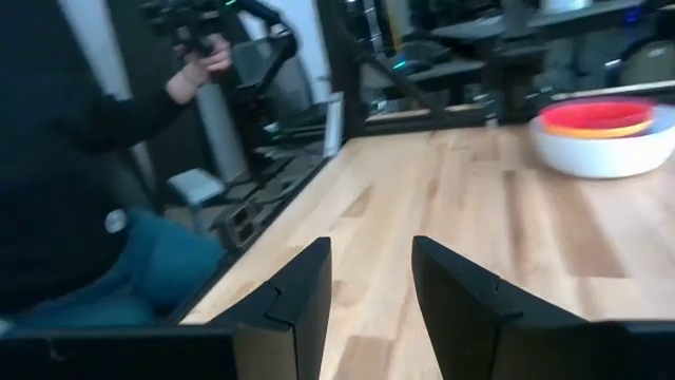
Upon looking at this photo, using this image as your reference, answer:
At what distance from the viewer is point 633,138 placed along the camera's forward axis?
0.384 m

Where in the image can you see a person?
(74, 158)

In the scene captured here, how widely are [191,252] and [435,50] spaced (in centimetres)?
101.7

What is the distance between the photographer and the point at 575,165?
17.16 inches

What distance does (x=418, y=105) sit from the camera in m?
0.737

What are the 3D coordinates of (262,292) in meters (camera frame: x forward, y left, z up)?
(0.068, 0.017, -0.020)

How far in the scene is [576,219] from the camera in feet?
1.219

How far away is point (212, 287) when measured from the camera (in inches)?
15.67

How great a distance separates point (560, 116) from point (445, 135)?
9.02 inches

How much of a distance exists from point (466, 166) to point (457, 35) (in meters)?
0.854

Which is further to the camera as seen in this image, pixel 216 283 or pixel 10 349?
pixel 216 283

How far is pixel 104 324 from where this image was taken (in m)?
0.646

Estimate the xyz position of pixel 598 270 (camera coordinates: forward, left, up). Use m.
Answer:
(0.301, -0.225, -0.069)

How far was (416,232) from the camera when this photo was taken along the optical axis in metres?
0.411

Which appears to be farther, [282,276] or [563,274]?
[563,274]

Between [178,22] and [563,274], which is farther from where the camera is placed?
[178,22]

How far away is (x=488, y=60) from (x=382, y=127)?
10.00 inches

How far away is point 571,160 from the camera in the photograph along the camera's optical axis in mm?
436
